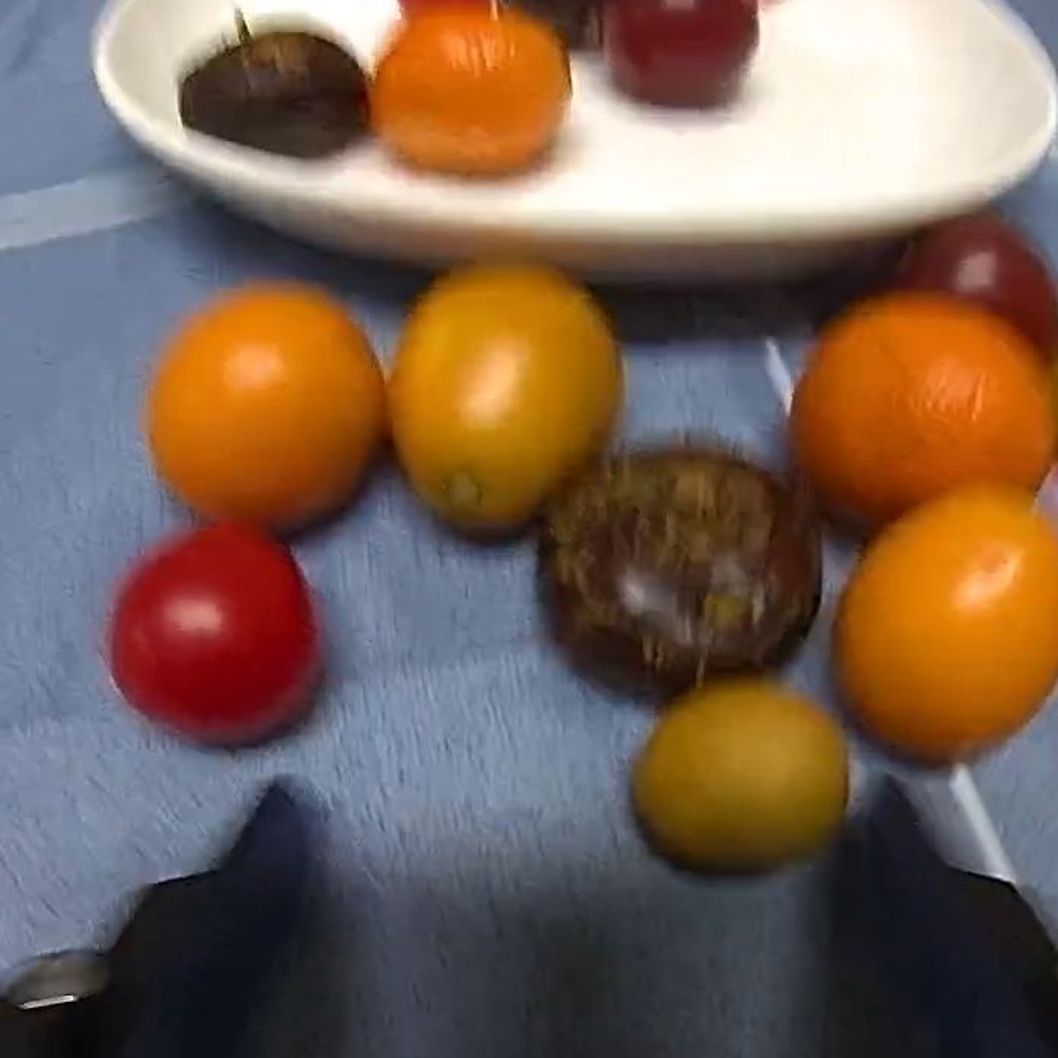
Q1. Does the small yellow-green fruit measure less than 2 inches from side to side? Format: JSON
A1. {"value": true}

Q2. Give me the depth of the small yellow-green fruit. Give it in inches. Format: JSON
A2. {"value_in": 4.4}

